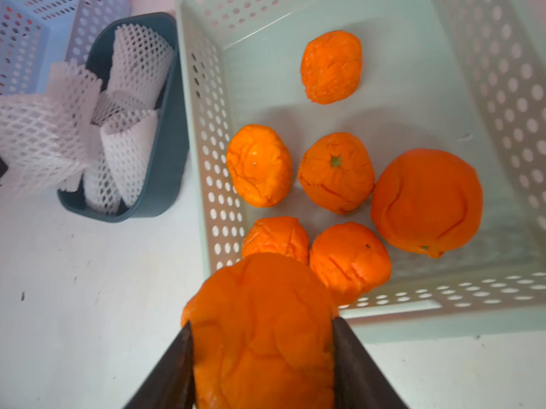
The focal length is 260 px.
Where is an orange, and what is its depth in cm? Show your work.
Location: (261, 313)
Edge pixels: (192, 334), (332, 334)
Apparent size = 332 − 192 = 140 px
Actual size ≈ 4.1 cm
Depth = focal length × actual size / apparent size = 260 × 4.1 / 140 = 7.6 cm
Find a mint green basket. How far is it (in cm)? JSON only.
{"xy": [459, 89], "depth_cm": 23.2}
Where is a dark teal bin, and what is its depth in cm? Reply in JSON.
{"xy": [159, 192], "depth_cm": 30.2}
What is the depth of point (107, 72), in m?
0.386
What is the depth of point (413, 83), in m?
0.249
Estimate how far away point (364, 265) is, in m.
0.191
